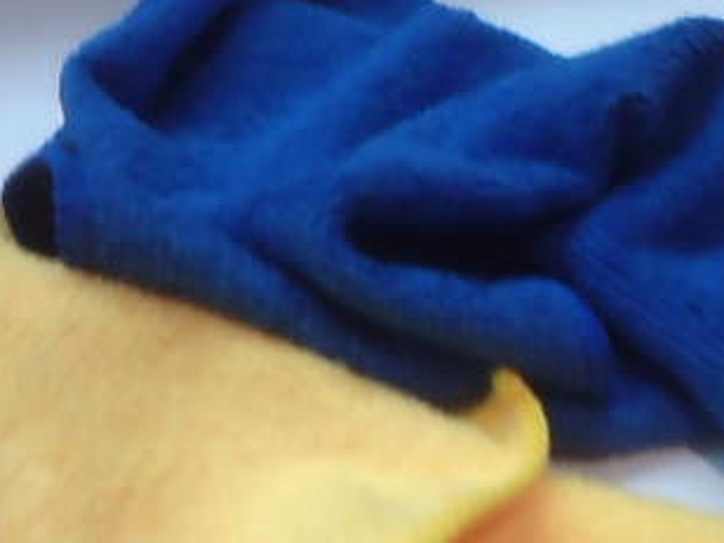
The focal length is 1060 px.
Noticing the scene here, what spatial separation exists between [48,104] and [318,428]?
0.460ft

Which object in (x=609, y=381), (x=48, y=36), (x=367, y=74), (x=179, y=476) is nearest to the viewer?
(x=179, y=476)

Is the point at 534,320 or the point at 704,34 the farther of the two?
the point at 704,34

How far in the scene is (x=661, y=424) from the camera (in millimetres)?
186

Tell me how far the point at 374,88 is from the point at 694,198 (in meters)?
0.08

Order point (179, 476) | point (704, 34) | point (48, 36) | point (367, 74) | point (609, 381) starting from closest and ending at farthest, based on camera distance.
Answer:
1. point (179, 476)
2. point (609, 381)
3. point (704, 34)
4. point (367, 74)
5. point (48, 36)

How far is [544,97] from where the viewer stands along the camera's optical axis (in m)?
0.20

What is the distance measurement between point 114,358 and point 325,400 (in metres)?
0.03

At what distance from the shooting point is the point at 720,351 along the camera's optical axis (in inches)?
7.09

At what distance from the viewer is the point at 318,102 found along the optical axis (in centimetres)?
24.7

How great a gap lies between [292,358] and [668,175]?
3.21 inches

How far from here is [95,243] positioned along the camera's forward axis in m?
0.17

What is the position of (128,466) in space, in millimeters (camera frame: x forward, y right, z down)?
(157, -33, 28)

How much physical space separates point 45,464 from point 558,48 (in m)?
0.20

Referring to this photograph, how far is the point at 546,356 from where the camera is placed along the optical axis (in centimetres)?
17.5

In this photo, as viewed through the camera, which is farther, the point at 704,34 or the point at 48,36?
the point at 48,36

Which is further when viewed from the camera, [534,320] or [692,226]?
[692,226]

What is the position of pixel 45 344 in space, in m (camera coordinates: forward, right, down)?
(0.162, -0.046, 0.011)

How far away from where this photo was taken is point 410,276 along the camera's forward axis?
0.17 meters

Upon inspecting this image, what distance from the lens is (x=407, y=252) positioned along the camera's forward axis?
17.9 cm

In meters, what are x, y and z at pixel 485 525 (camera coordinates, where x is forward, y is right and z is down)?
(0.161, 0.019, 0.039)

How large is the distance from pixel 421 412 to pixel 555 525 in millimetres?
28

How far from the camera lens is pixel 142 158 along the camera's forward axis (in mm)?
220
